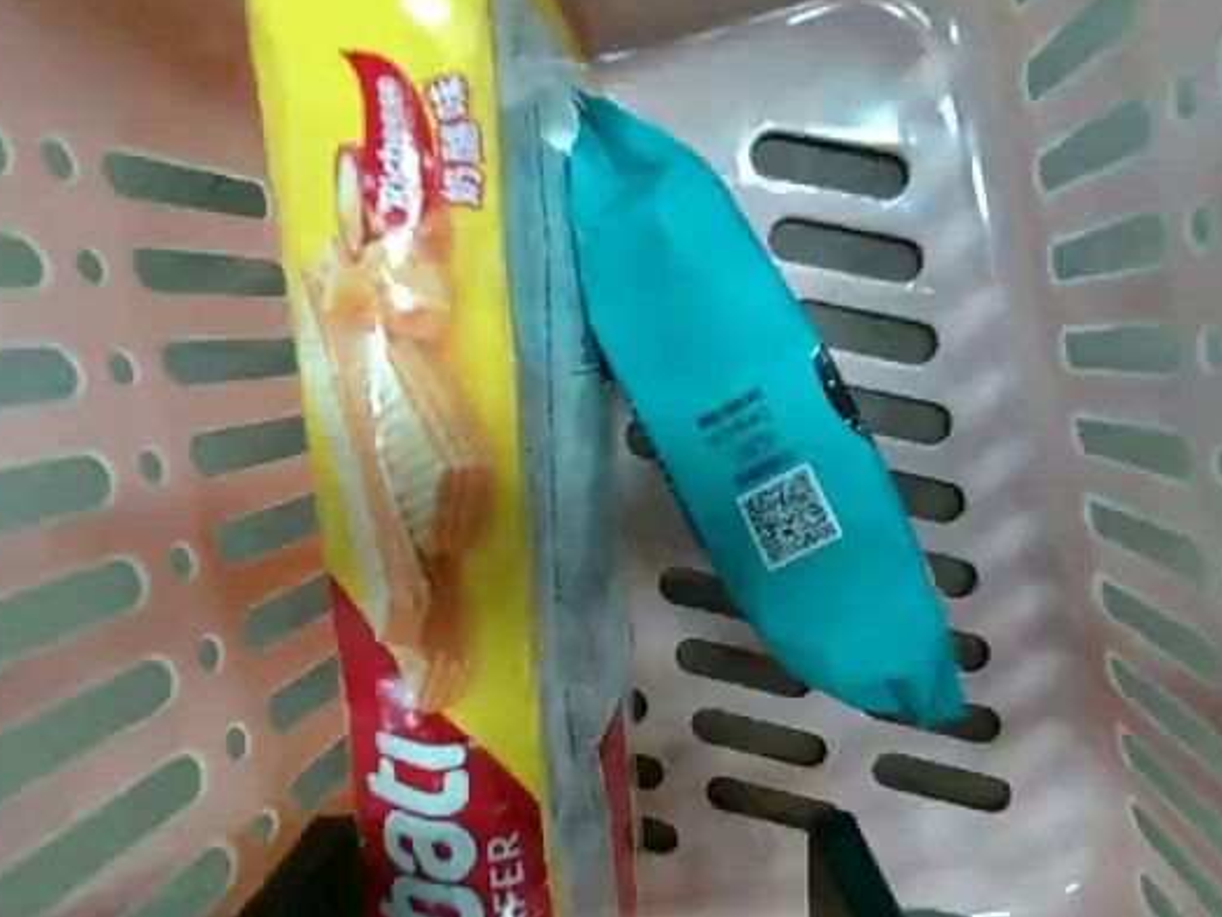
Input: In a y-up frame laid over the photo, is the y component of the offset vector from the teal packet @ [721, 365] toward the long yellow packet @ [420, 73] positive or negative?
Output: positive
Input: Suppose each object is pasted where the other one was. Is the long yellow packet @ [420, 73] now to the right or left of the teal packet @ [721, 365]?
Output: right
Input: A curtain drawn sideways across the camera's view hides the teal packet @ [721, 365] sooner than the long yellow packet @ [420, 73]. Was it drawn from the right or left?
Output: right
